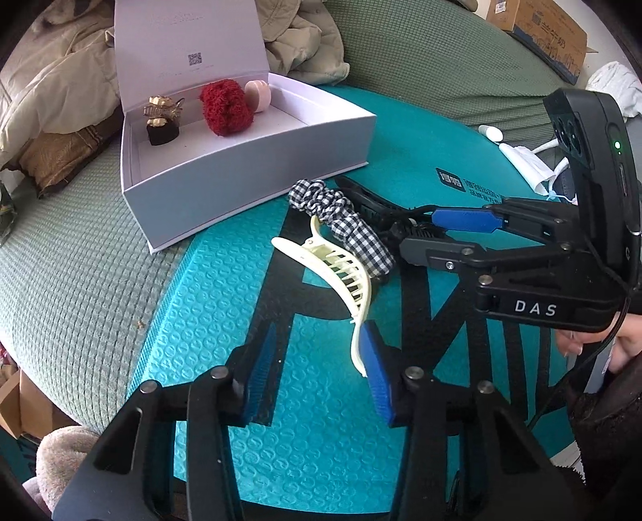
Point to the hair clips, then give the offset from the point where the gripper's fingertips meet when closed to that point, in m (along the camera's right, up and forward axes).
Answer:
(340, 273), offset (0.015, 0.026, 0.026)

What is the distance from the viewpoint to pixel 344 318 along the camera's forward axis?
155 millimetres

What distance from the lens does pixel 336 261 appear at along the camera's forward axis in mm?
158

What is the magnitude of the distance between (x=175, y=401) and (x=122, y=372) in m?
0.096

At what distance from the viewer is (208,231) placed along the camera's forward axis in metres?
0.179

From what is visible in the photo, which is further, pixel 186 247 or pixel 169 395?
pixel 186 247

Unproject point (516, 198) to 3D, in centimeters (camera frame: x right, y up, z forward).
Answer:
(16.5, 5.0, 15.1)

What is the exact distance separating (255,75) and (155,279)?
1.067 feet

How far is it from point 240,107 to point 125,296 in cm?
22.5

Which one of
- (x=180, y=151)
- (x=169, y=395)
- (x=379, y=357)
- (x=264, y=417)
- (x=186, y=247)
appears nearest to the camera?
(x=169, y=395)

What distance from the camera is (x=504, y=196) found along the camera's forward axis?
0.292 m

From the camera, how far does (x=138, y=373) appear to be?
0.365 feet

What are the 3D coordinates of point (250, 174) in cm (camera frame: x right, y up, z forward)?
(-5.0, 6.3, 17.4)

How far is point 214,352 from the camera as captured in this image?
128 mm

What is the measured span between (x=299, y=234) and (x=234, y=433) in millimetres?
146

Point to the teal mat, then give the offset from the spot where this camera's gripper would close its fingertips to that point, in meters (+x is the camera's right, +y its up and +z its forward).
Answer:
(209, 304), offset (-0.068, 0.005, 0.014)

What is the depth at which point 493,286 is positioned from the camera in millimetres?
90

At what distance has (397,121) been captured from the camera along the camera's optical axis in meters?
0.363

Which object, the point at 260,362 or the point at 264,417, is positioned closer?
the point at 260,362
